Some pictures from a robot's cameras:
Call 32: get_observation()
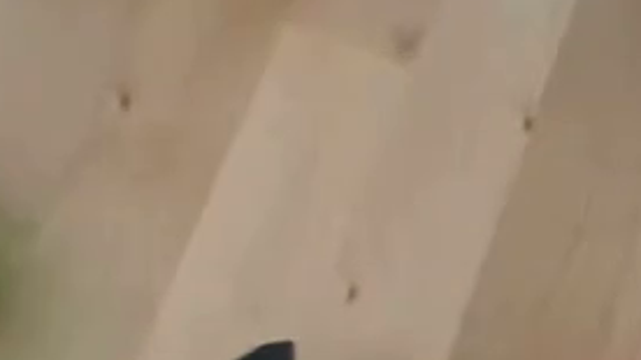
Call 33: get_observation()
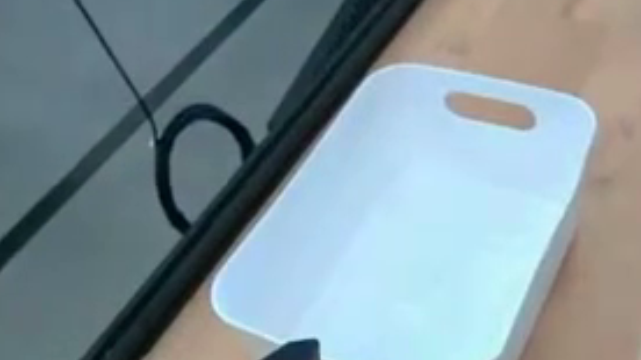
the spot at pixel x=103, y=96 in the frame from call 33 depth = 211 centimetres
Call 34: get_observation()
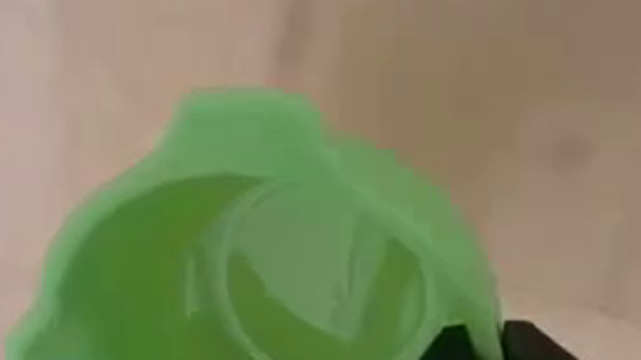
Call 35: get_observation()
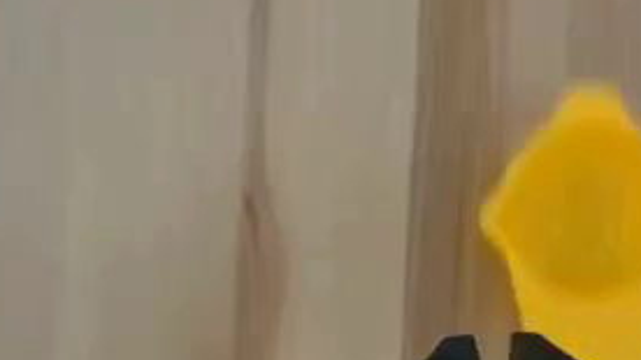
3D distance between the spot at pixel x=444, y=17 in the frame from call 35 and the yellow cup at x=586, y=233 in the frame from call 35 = 7 centimetres
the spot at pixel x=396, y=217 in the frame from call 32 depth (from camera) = 25 centimetres
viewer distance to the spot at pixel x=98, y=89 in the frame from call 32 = 26 centimetres
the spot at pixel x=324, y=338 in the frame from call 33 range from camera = 41 centimetres
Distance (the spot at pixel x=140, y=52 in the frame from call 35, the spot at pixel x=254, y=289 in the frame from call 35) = 7 centimetres
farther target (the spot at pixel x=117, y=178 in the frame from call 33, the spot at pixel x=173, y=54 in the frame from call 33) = The spot at pixel x=173, y=54 in the frame from call 33
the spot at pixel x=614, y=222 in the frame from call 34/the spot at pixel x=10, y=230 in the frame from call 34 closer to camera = The spot at pixel x=614, y=222 in the frame from call 34
